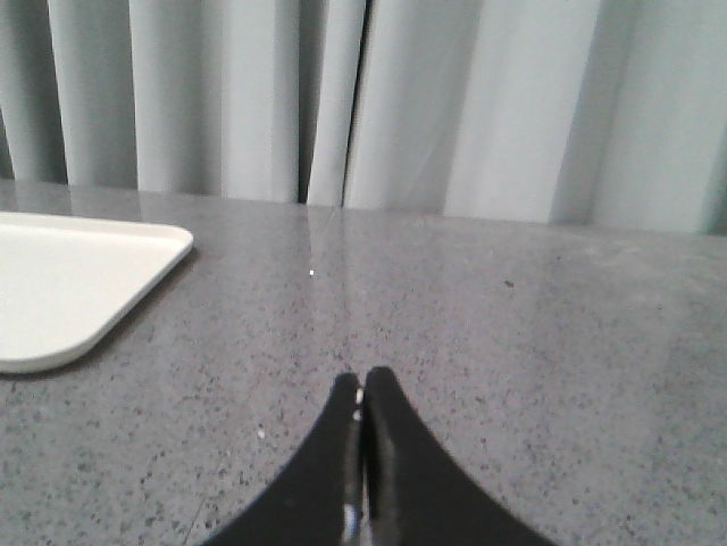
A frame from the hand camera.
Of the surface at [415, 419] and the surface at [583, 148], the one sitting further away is the surface at [583, 148].
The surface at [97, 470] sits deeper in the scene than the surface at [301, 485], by 16 centimeters.
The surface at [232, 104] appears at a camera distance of 63 centimeters.
